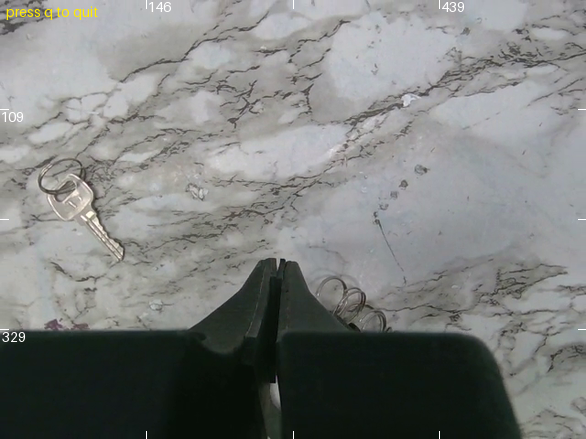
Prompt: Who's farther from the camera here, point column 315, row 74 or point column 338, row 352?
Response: Point column 315, row 74.

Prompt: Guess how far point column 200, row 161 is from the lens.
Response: 19.4 cm.

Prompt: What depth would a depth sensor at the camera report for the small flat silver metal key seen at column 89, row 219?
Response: 19.8 cm.

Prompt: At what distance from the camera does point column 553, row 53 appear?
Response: 18.6 cm.

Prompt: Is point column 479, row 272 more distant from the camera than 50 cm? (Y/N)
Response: N.

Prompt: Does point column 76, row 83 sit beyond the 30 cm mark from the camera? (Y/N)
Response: N.

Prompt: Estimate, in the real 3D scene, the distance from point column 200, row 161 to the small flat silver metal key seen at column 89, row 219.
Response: 7.0 cm.

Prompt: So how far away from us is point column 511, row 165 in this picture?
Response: 19.3 cm.

